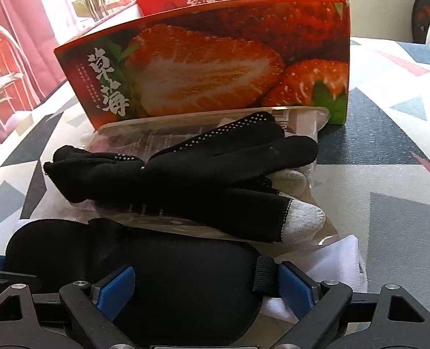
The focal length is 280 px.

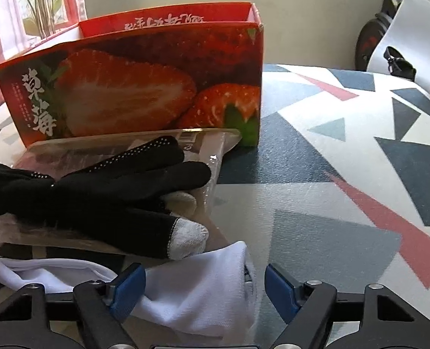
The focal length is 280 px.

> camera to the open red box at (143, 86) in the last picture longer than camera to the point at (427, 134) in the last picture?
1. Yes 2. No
2
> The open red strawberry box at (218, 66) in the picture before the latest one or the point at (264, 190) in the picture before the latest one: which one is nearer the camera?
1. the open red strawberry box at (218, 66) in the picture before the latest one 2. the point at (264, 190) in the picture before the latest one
2
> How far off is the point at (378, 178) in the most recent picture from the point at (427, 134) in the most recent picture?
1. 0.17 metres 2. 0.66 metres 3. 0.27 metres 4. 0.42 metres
1
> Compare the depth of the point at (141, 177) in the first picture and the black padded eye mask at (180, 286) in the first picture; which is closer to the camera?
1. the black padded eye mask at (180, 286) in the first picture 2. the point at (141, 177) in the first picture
1
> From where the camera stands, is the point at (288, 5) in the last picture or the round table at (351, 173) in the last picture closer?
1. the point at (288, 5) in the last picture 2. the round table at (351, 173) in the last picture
2
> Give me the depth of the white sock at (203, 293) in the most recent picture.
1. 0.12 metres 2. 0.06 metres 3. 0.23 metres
1
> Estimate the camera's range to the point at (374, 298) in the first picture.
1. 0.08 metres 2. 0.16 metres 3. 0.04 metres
1
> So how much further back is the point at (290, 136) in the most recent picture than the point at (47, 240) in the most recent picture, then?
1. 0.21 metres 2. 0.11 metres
2
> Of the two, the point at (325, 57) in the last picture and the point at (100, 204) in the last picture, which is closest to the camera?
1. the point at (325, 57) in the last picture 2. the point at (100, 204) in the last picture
2
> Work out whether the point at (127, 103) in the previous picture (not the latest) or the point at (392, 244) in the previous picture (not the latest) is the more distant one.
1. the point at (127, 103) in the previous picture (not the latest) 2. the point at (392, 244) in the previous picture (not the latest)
1
